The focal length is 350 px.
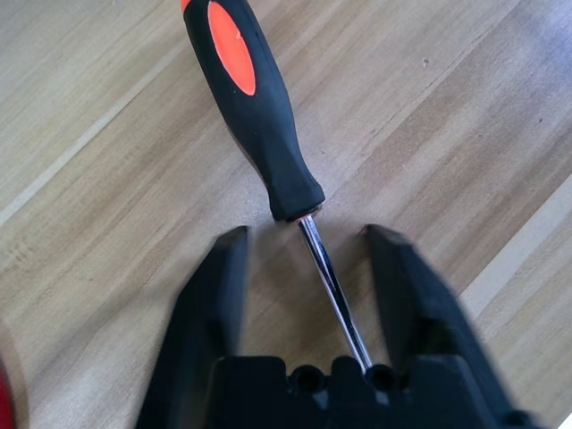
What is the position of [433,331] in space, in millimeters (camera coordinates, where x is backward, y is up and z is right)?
(-79, -26, 34)

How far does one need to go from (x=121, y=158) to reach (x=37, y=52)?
0.054 metres

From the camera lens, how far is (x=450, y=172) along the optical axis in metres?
0.123

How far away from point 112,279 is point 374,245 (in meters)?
0.092

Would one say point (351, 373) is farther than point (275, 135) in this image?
No

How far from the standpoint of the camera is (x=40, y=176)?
0.424 ft

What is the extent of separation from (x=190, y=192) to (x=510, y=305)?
117 mm

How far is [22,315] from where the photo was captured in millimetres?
125

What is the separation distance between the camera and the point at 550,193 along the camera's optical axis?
12.0 centimetres

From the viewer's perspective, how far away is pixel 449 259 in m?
0.122

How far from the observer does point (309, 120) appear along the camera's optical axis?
0.128m

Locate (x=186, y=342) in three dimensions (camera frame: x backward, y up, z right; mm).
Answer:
(-73, -27, -21)

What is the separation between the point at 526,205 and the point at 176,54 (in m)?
0.137

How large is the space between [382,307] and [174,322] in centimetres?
6.0

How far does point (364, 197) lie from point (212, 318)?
70mm

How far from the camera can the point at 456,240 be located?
121 mm

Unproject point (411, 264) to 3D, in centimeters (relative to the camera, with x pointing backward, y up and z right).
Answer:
(-9.3, -1.3, 3.4)

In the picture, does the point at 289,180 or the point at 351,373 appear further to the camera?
the point at 289,180

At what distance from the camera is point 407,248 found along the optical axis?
0.099 m

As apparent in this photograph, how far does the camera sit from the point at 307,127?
128 millimetres
